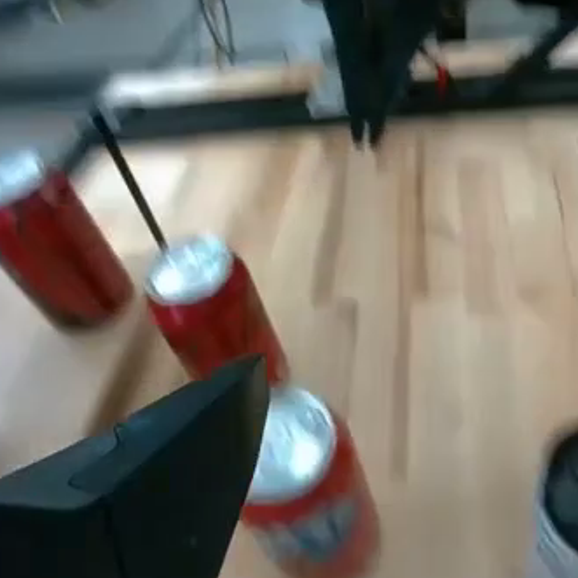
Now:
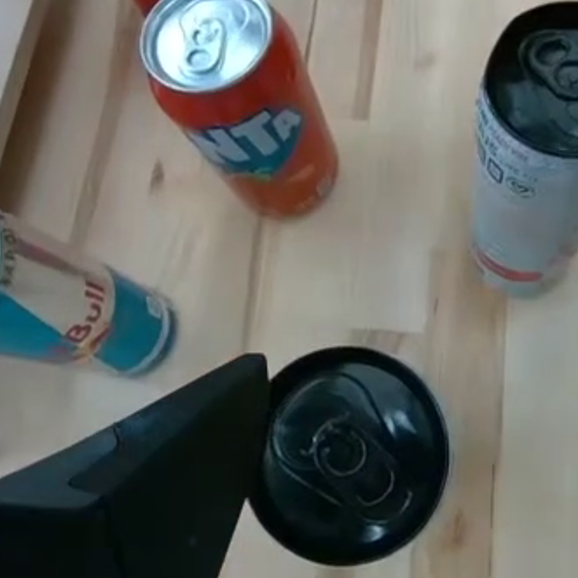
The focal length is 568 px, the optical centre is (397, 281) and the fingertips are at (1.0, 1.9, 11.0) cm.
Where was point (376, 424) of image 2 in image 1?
out of view
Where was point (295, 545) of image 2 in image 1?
out of view
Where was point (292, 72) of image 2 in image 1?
[349, 468]
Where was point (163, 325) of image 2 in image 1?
out of view
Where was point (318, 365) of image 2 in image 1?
out of view
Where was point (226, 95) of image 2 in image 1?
[297, 502]
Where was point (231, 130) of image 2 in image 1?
[294, 528]
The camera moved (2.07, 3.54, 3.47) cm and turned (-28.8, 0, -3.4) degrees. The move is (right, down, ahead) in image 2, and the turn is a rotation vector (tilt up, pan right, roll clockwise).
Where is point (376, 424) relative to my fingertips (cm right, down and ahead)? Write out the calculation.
Same point in image 1: out of view, so can't triangulate
Depth ≈ 14.4 cm
Right of the camera = (x - centre x) · depth / focal length = (376 - 397) · 14.4 / 568 = -0.5 cm
Down from the camera = (y - centre y) · depth / focal length = (424 - 281) · 14.4 / 568 = 3.6 cm
Offset = (right, down, depth) - fingertips = (-0.5, 3.6, 14.4) - (1.0, 1.9, 11.0) = (-1.5, 1.7, 3.4) cm
Between the fingers? no
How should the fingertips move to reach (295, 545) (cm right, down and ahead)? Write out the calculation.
Same point in image 1: out of view, so can't triangulate
Depth ≈ 13.9 cm
Right of the camera = (x - centre x) · depth / focal length = (295 - 397) · 13.9 / 568 = -2.5 cm
Down from the camera = (y - centre y) · depth / focal length = (545 - 281) · 13.9 / 568 = 6.5 cm
Offset = (right, down, depth) - fingertips = (-2.5, 6.5, 13.9) - (1.0, 1.9, 11.0) = (-3.5, 4.6, 2.9) cm
Between the fingers? no
